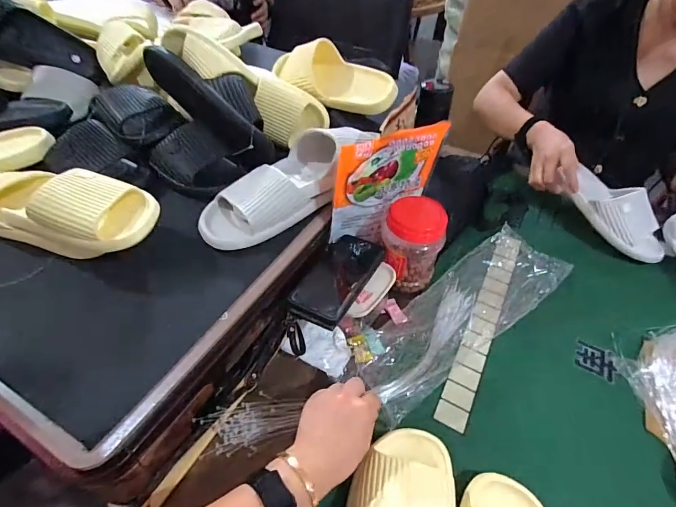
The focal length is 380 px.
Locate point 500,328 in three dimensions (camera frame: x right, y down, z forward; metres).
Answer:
(0.243, 0.112, 0.574)

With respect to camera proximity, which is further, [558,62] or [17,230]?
[558,62]

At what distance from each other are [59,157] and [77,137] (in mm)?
42

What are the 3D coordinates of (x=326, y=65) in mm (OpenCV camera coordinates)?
(-21, -327, 669)

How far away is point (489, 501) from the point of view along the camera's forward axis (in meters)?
0.391

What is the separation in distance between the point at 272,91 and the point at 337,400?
0.492 meters

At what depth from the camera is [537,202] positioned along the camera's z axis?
0.803 meters

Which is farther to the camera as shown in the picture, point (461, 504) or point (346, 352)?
point (346, 352)

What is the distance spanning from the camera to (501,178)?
0.838 metres

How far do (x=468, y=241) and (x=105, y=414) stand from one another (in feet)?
1.980

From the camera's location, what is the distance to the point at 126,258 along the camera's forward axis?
482mm

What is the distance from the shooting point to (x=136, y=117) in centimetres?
62.8

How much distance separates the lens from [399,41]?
1226 millimetres

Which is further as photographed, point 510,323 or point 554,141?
point 554,141

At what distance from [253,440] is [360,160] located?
37.5 cm

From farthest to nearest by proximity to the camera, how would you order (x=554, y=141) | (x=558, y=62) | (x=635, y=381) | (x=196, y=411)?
1. (x=558, y=62)
2. (x=554, y=141)
3. (x=635, y=381)
4. (x=196, y=411)

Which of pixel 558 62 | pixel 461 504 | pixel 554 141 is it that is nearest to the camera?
pixel 461 504

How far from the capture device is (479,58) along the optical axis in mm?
1827

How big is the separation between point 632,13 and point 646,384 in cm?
77.9

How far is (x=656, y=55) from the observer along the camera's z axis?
2.711ft

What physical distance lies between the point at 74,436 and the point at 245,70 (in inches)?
21.50

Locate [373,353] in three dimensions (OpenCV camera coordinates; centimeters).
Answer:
(5.0, 14.0, 53.8)

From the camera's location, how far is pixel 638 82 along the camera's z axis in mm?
862
